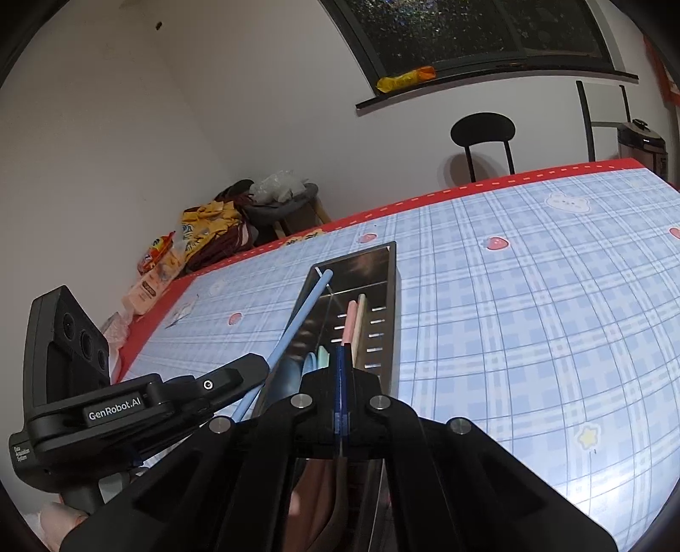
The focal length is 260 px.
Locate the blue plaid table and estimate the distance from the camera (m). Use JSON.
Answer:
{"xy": [531, 323], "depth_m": 0.156}

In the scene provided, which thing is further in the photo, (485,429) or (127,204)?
(127,204)

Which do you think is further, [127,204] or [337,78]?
[337,78]

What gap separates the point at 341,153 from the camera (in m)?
1.064

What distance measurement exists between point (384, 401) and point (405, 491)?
0.114 ft

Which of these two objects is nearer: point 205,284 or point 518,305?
point 518,305

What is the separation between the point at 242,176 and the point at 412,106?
900 millimetres

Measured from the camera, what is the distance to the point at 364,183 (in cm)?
112.8

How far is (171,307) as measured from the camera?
0.561m

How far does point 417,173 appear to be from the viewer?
41.08 inches

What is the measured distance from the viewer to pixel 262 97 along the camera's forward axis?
3.118 feet

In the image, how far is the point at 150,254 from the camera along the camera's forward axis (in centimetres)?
69.6

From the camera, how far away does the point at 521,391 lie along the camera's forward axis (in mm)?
126

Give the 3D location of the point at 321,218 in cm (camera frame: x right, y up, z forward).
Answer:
(-7.9, 29.9, 120.4)

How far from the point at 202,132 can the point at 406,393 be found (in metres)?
1.485

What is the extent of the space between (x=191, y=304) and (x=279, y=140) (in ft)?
3.025

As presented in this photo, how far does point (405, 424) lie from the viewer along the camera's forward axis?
0.214 feet

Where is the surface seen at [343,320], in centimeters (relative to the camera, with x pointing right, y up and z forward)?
(0.4, -3.8, 25.9)
